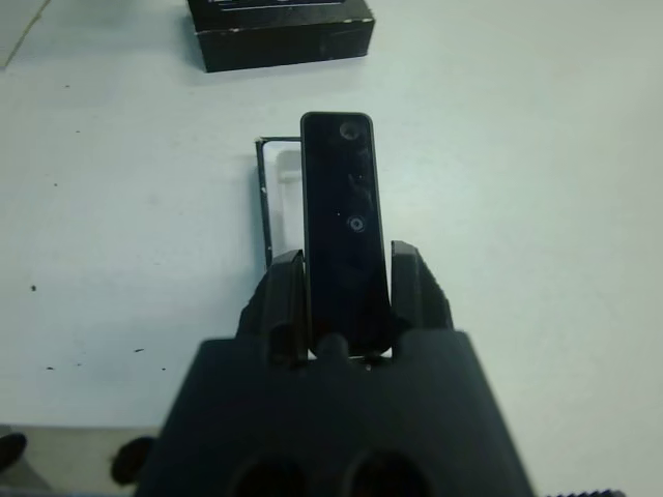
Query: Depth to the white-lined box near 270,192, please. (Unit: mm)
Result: 151 mm
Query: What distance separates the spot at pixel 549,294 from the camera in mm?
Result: 188 mm
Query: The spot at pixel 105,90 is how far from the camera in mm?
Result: 176 mm
